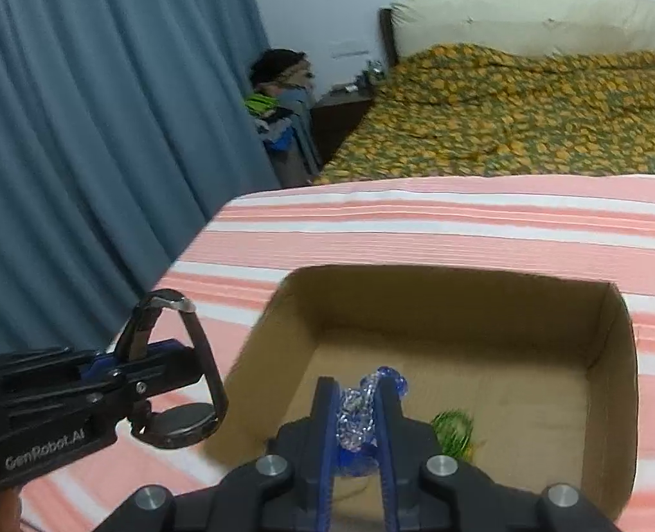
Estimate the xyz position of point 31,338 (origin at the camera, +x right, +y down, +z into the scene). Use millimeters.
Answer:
(-919, 210, 947)

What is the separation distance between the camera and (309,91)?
6.757 feet

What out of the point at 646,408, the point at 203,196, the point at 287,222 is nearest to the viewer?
the point at 646,408

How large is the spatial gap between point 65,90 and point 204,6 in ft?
2.980

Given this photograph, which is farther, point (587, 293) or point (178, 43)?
point (178, 43)

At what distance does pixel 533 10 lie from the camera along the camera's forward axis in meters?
1.329

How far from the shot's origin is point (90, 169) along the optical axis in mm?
1139

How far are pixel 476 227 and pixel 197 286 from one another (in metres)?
0.387

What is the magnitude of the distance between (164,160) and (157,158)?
0.040m

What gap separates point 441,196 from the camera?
0.515 metres

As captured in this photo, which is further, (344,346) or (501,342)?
(344,346)

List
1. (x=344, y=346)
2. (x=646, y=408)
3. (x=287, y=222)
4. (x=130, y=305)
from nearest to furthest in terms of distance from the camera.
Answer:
1. (x=646, y=408)
2. (x=344, y=346)
3. (x=287, y=222)
4. (x=130, y=305)

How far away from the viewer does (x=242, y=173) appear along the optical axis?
1734mm

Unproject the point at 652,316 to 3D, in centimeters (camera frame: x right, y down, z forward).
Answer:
(29.1, 4.3, 26.3)

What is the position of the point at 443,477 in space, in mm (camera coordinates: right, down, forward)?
(21, 39, 63)

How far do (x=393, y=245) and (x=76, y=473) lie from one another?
46.8 centimetres

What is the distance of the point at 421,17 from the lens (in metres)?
1.584

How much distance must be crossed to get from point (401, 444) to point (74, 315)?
1.338 meters

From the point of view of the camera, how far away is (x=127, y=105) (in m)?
1.265

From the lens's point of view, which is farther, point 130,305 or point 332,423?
point 130,305

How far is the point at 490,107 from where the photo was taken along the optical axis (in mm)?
1426

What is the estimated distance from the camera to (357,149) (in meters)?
1.404

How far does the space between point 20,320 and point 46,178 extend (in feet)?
1.437
